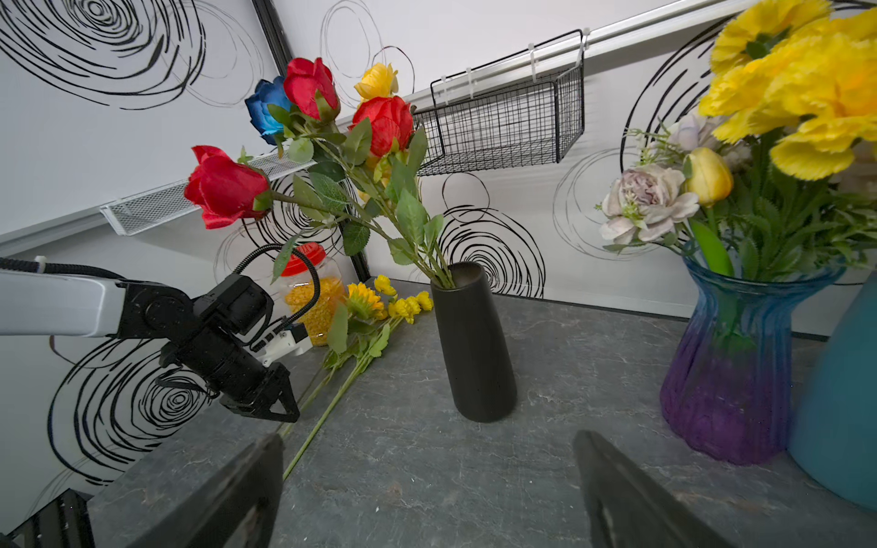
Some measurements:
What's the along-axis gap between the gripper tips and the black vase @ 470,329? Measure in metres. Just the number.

0.252

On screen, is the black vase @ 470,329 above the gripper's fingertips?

yes

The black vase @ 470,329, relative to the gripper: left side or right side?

right

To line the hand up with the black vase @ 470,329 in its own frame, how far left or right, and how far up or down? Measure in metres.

0.049 to the right, 0.144 down

